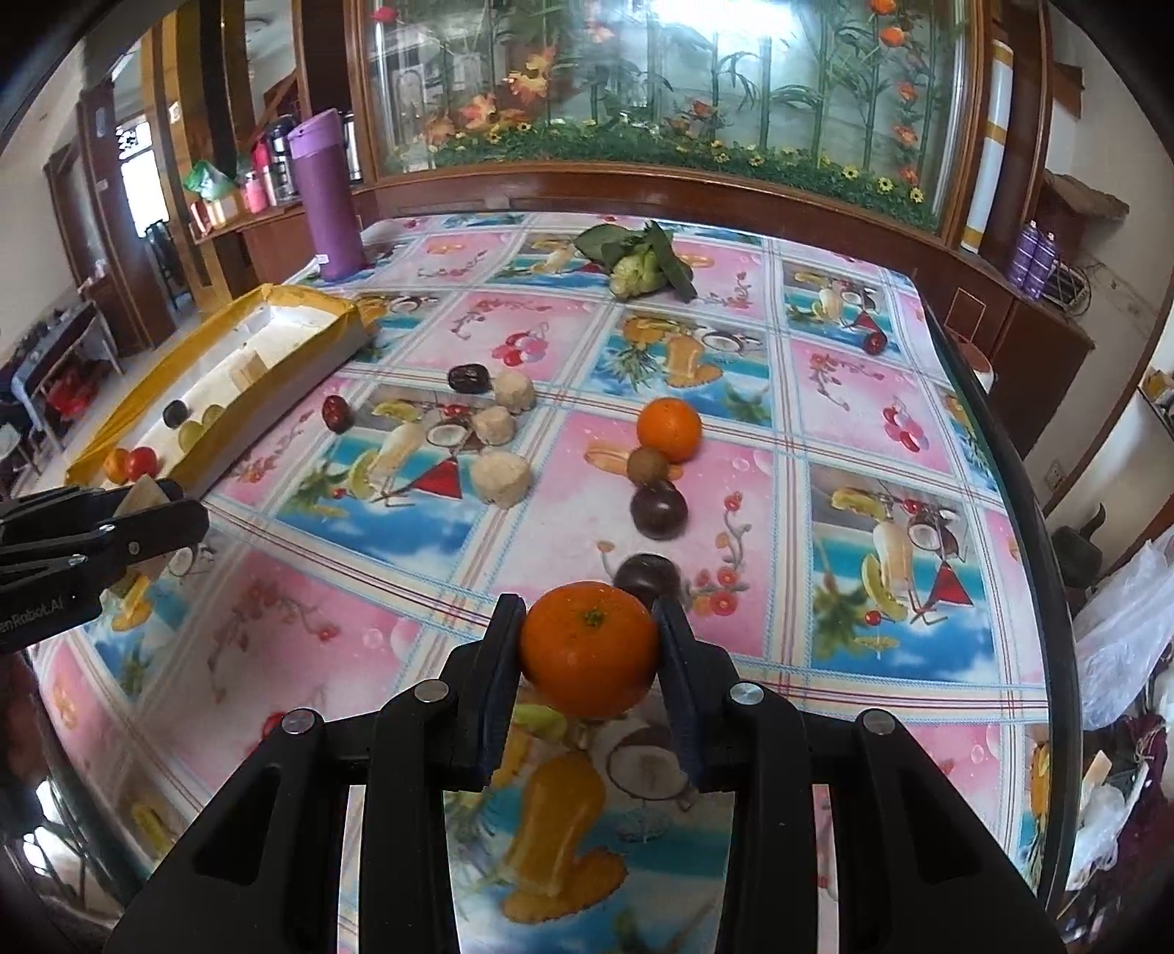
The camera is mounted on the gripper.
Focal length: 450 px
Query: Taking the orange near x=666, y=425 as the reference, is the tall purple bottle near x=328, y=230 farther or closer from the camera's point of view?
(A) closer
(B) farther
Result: (B) farther
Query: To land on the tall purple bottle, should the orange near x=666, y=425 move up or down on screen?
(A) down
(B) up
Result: (B) up
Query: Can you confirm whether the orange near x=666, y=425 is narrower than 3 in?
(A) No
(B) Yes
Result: (B) Yes
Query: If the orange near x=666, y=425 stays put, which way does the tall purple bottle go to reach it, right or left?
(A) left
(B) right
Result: (B) right
